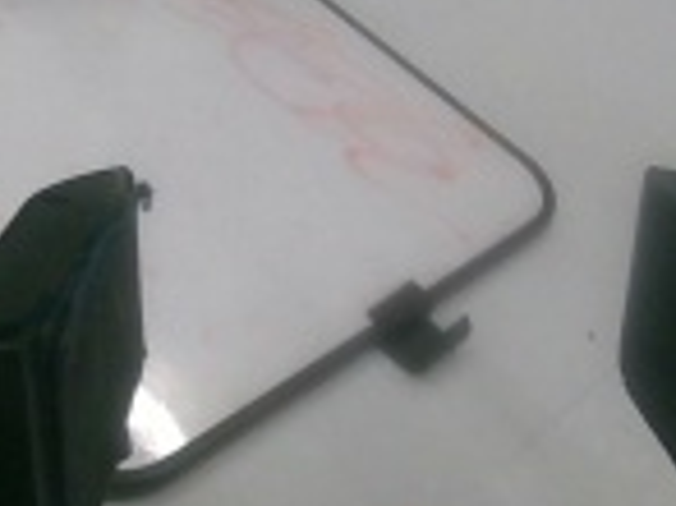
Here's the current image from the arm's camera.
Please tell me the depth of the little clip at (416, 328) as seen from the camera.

about 23.0 centimeters

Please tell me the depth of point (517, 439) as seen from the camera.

about 22.1 centimeters

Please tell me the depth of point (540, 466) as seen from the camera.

about 21.9 centimeters

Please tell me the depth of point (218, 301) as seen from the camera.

about 22.1 centimeters

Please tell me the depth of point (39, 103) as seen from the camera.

about 24.7 centimeters

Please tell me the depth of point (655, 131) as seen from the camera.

about 31.8 centimeters

